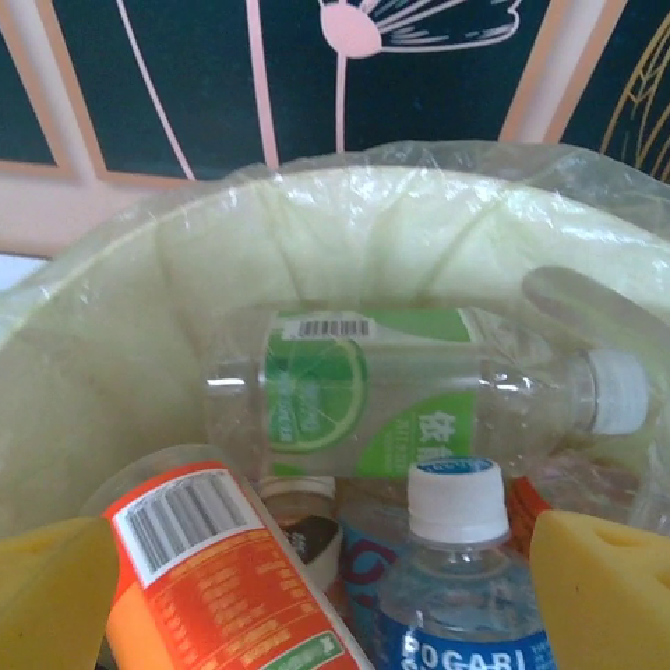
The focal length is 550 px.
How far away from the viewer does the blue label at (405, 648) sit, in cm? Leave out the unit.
16.1
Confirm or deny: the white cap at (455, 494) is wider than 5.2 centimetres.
Nope.
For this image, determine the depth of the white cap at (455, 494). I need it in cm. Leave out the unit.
17.0
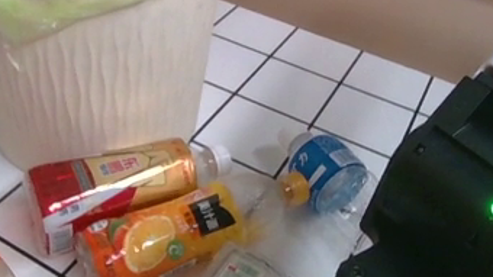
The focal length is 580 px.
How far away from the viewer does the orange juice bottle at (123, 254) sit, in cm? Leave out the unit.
42.6
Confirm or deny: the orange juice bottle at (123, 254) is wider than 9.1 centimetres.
Nope.
